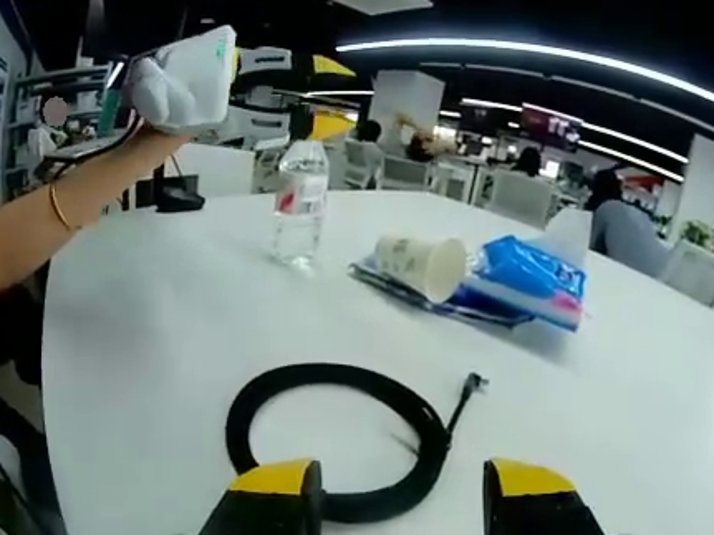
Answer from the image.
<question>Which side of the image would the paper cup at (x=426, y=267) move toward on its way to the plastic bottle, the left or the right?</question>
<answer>left</answer>
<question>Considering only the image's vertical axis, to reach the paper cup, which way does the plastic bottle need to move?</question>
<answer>down</answer>
